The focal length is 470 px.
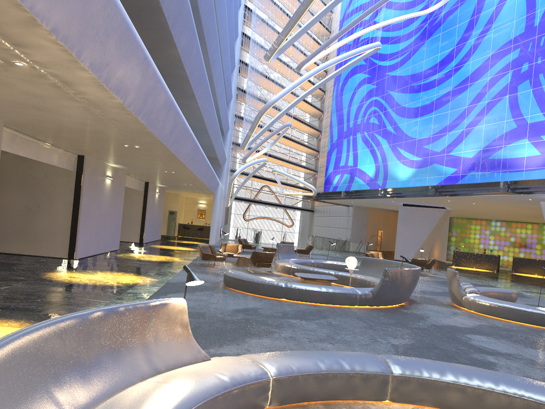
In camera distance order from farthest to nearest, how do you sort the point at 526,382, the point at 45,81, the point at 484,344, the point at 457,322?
the point at 457,322, the point at 484,344, the point at 45,81, the point at 526,382

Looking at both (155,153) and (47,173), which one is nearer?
(155,153)

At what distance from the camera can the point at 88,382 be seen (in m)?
3.41

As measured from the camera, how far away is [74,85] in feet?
21.6

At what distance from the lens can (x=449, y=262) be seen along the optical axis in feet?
122

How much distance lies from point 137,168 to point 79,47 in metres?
13.8

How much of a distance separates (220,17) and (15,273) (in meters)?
16.2

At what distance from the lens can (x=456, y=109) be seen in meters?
27.2

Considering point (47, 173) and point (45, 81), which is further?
point (47, 173)

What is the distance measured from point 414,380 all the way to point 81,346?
10.9 ft

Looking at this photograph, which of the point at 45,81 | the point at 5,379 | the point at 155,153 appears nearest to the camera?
the point at 5,379

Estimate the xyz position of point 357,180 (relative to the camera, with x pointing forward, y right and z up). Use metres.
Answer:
(36.77, 6.66, 3.10)

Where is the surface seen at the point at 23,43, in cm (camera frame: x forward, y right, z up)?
(502, -266, 189)

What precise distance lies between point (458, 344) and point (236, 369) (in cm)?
533

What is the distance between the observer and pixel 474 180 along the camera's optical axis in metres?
25.5

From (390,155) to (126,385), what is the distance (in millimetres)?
31216

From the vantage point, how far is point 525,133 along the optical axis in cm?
2271

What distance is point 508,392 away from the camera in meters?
4.66

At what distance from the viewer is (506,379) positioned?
4.85 meters

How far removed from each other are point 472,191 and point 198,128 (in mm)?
14879

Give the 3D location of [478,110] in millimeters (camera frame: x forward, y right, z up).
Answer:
(25673, 11196, 5990)

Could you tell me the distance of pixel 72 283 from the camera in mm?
10869

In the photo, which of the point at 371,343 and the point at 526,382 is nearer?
the point at 526,382
